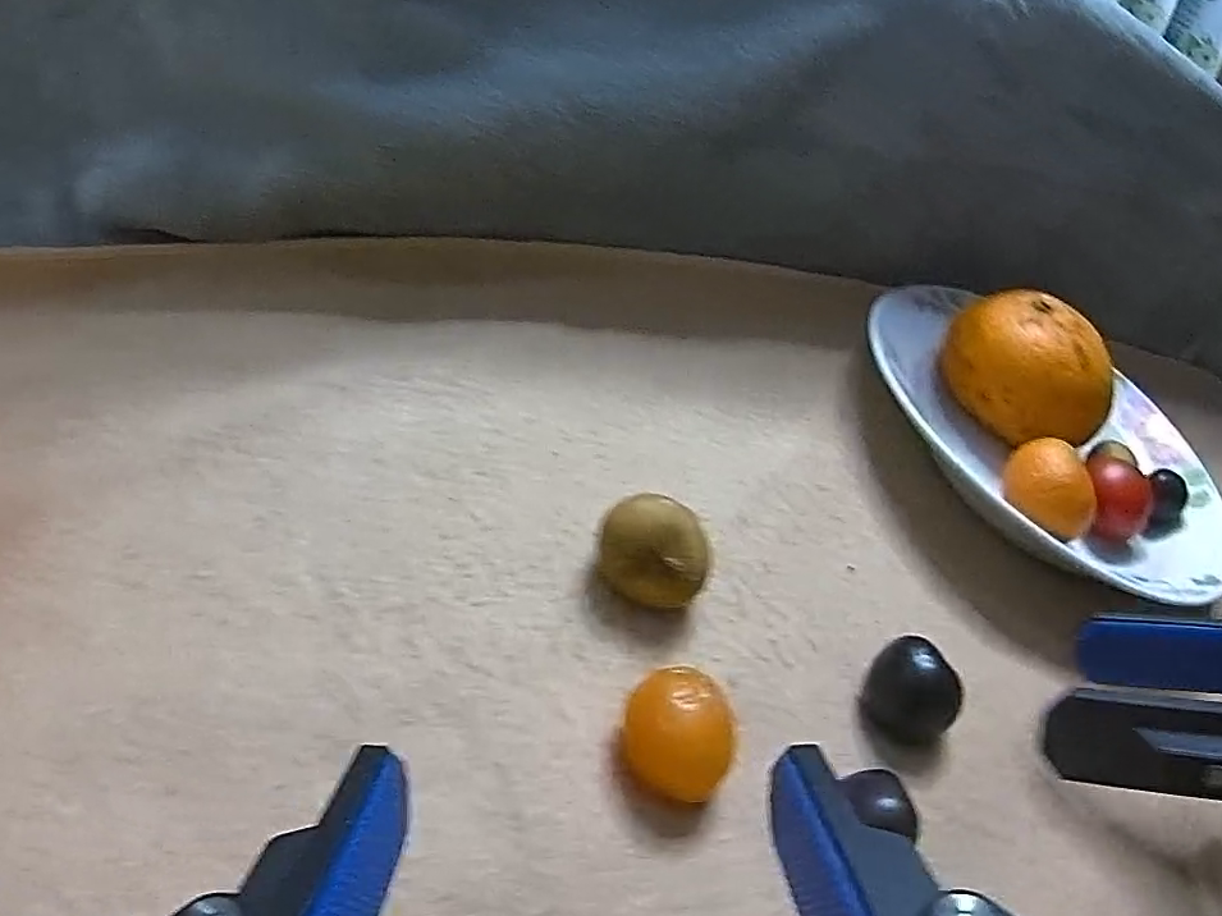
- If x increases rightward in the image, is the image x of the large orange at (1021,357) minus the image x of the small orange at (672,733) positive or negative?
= positive
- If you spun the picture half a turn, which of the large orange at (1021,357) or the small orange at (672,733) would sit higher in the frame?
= the small orange
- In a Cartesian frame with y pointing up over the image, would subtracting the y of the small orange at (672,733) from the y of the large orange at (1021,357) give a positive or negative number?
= positive
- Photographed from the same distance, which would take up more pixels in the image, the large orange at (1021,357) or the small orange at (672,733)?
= the large orange
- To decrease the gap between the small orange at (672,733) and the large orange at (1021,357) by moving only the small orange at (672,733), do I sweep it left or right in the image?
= right
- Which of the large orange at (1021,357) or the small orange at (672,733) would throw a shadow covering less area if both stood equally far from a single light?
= the small orange
